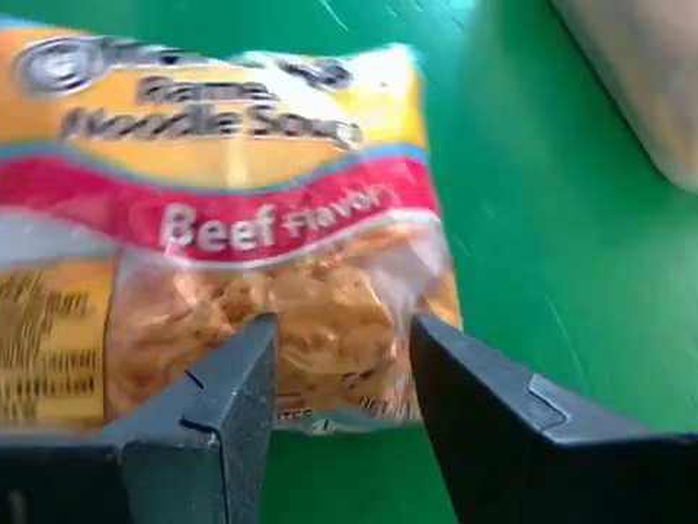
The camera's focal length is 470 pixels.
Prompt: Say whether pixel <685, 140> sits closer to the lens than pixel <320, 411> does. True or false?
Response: false

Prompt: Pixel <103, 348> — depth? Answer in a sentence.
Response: The estimated depth of pixel <103, 348> from the camera is 9.3 centimetres.

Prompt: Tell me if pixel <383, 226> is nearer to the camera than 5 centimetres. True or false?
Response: false

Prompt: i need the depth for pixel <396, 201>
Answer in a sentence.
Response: The distance from the camera to pixel <396, 201> comes out to 11.6 centimetres.

